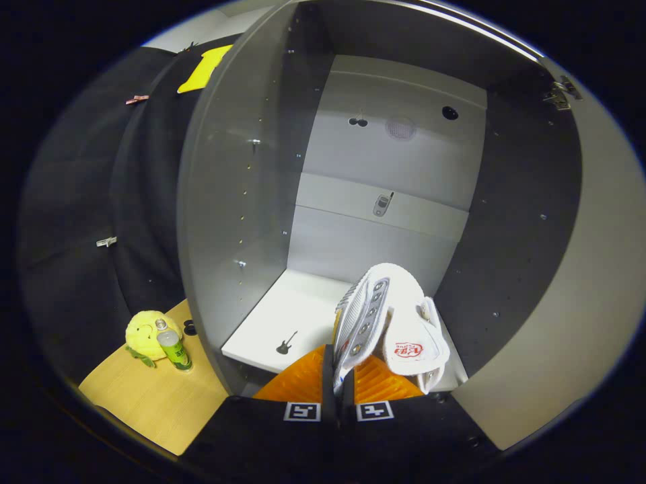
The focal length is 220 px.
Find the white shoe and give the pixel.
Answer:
[391,326]

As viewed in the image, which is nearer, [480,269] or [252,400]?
[252,400]

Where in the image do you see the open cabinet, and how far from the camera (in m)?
[374, 202], 0.410 m

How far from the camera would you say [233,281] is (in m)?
0.246

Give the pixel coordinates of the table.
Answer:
(153, 396)

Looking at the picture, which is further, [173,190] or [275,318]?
[173,190]

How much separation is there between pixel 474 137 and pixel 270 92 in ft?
1.315

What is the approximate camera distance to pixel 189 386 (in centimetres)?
36.5

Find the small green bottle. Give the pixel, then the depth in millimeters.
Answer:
(173, 348), 369 millimeters

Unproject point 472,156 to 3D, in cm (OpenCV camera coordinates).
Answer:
(30.1, -20.7, 34.3)

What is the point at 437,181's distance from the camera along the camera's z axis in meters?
0.377

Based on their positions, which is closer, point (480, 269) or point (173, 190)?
point (480, 269)

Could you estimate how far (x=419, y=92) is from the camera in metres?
0.323

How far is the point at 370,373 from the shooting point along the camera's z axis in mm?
95

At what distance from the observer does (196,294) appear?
0.575 ft

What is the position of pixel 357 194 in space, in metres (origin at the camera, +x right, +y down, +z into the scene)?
(0.066, -0.105, 0.413)

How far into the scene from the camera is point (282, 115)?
254 millimetres

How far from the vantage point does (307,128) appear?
36.9cm

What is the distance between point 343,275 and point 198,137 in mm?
406

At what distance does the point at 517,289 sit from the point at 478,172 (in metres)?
0.291

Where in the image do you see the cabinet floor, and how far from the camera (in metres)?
[286,316], 0.323 metres

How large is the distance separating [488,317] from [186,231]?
15.11 inches
